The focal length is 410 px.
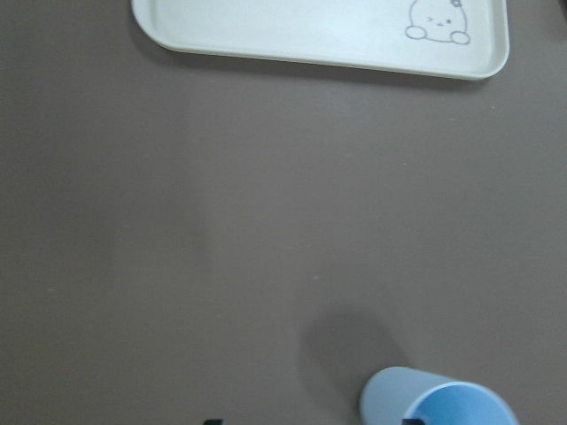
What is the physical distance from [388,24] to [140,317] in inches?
11.92

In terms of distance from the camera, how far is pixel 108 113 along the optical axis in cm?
30.0

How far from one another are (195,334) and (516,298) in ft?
0.846

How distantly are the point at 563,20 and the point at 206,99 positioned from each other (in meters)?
0.339

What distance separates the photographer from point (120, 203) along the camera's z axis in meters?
0.294

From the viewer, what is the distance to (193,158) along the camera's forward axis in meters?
0.306

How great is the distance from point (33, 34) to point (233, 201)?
0.188 m

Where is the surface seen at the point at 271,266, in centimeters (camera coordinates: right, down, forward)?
(-0.9, 3.9, 30.7)

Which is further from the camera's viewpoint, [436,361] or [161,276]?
[436,361]

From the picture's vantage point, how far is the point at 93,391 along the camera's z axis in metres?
0.277

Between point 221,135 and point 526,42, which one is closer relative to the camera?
point 221,135

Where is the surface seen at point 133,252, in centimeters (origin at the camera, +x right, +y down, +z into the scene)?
(-10.6, 2.7, 29.1)

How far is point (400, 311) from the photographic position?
320 mm

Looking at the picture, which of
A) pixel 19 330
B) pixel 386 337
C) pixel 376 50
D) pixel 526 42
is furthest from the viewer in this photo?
pixel 526 42

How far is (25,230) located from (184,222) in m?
0.106

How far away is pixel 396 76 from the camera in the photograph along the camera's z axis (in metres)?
0.343

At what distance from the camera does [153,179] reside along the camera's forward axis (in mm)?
300

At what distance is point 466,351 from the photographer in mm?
325

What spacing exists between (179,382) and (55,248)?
126 millimetres

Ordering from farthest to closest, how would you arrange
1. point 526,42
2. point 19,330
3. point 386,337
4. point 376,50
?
point 526,42 > point 376,50 > point 386,337 > point 19,330

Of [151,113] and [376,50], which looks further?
[376,50]

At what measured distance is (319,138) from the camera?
12.79 inches

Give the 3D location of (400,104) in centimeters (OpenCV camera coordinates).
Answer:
(9.6, -9.1, 34.0)
